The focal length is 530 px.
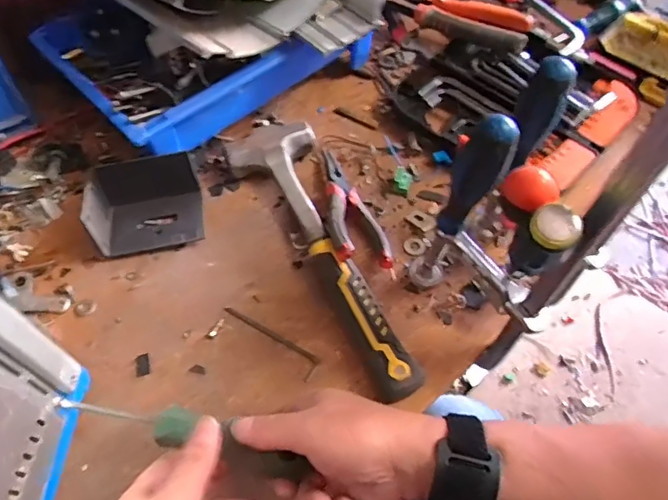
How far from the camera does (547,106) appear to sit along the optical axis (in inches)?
14.66

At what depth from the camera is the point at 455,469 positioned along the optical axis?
29.6cm

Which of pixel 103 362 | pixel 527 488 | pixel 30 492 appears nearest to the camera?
pixel 527 488

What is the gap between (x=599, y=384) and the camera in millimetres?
1079

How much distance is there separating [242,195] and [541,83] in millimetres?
295

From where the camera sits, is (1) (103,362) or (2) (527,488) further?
(1) (103,362)

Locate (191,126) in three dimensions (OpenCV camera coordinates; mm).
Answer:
(-138, -119, 508)

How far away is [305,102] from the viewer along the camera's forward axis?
60.0cm

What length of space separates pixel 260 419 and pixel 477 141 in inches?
8.83

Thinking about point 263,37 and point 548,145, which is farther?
point 548,145

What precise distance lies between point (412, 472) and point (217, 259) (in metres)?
0.271

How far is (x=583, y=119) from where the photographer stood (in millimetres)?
557

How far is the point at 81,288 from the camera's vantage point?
47.1 cm

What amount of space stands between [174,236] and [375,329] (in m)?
0.210

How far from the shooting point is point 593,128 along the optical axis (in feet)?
1.792

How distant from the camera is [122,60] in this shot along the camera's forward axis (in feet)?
1.861

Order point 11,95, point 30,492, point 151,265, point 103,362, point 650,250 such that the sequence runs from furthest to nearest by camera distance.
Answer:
point 650,250 → point 11,95 → point 151,265 → point 103,362 → point 30,492

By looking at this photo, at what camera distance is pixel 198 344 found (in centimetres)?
44.6

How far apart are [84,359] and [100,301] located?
0.180 feet

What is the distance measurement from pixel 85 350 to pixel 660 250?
4.199 feet

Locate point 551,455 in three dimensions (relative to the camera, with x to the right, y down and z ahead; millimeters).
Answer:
(120, 114, 293)

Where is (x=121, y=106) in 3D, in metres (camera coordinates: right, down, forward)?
(-0.205, -0.139, 0.507)

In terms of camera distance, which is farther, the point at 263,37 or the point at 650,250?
the point at 650,250
